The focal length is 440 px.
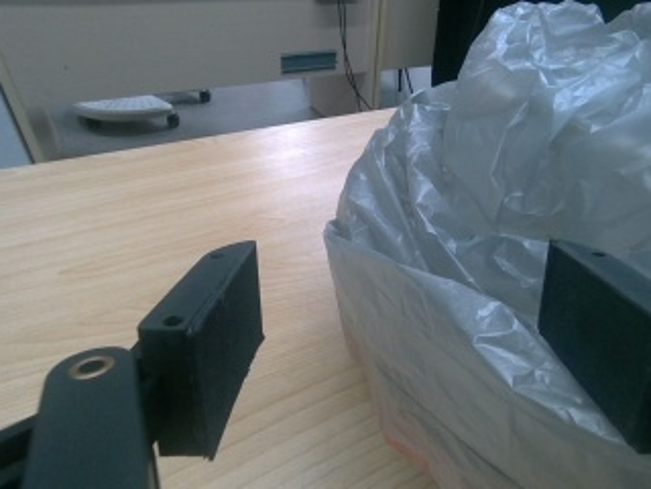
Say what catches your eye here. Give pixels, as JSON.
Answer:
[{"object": "bag", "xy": [558, 172]}]

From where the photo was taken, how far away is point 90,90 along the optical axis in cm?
130.0

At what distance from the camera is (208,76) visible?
1.404m

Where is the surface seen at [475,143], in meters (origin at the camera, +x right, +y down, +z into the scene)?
(0.054, -0.036, 0.156)

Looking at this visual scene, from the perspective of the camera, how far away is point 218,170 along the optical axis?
0.425 m

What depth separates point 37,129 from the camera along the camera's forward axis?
1.376 metres

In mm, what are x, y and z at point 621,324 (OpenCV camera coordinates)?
(51, 14, 72)

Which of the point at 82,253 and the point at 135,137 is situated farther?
the point at 135,137

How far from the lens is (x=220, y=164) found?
436mm

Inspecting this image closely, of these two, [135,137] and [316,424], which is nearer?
[316,424]

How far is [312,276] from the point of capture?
30.3 cm

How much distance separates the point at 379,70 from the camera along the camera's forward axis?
5.208 ft

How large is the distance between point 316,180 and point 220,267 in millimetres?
336

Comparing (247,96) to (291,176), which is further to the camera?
(247,96)

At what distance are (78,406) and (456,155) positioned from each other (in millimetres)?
141

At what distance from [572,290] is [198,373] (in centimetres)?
7.2

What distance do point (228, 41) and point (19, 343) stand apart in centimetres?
131.0

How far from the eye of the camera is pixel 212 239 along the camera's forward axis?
0.335m
